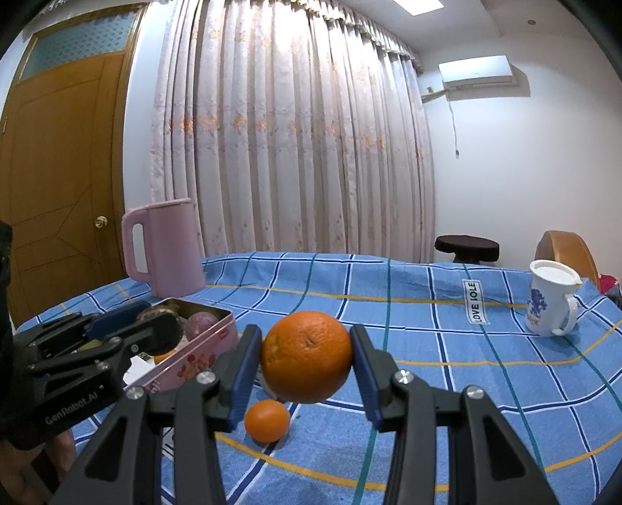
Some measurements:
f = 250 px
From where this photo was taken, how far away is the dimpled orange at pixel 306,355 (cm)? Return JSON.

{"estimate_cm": 10}

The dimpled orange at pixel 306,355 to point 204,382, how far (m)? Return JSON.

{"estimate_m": 0.04}

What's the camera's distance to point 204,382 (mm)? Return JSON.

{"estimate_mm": 70}

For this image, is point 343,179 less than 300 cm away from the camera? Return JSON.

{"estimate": true}

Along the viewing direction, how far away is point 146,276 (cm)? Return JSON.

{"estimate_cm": 47}

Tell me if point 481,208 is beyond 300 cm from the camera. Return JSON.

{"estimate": false}

